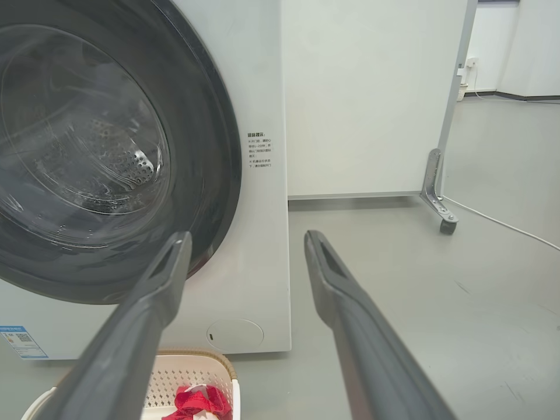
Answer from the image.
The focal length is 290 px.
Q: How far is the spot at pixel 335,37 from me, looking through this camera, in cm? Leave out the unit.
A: 92.1
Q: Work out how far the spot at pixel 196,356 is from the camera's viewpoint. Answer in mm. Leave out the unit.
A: 464
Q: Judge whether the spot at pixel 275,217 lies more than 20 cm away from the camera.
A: Yes
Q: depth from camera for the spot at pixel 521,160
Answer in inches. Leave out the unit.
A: 62.9
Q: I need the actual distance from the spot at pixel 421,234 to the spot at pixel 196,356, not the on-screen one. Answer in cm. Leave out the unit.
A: 88.2
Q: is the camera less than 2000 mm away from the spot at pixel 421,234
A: Yes
